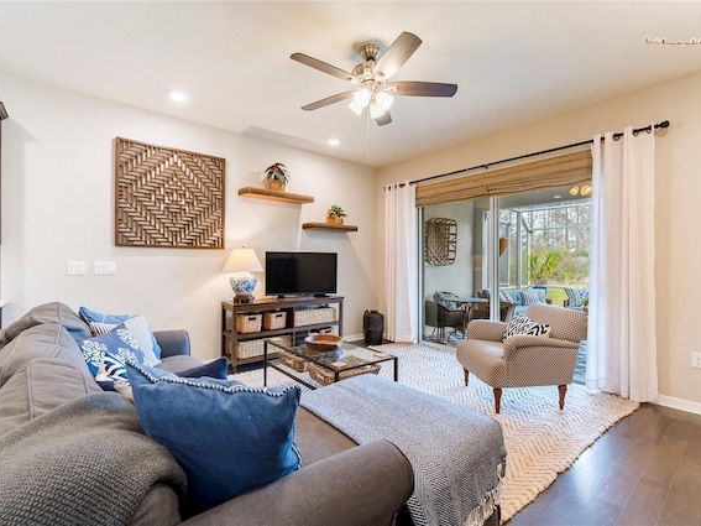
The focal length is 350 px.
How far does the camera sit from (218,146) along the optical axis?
12.8 feet

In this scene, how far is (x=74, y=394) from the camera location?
962 millimetres

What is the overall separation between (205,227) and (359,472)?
11.3 ft

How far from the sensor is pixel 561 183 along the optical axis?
11.4 ft

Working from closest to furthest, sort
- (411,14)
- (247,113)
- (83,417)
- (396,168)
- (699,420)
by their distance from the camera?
(83,417) < (411,14) < (699,420) < (247,113) < (396,168)

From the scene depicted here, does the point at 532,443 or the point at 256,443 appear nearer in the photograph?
the point at 256,443

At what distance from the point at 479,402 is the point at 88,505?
2823mm

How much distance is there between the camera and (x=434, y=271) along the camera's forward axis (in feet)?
16.6

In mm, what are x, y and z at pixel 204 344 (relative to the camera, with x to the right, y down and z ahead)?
(-1612, 902, 3822)

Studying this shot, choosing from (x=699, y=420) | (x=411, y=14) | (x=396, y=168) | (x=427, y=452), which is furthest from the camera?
(x=396, y=168)

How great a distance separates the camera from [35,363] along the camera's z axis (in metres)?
1.06

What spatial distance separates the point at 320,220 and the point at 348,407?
346cm

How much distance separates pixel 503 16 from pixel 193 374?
2.62m

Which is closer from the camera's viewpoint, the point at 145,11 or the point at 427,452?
the point at 427,452

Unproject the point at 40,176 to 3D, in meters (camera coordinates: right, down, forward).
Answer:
(-2.66, -0.74, 2.96)

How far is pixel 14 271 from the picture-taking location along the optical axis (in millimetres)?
2858

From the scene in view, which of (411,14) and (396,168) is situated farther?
(396,168)

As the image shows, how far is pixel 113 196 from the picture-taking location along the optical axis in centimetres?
329

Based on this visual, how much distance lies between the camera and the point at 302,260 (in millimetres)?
4345

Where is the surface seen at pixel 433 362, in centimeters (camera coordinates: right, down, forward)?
(97, 116, 404)

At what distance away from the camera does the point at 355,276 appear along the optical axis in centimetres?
524

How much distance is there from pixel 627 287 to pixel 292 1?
3341mm

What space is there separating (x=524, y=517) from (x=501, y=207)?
11.3 feet
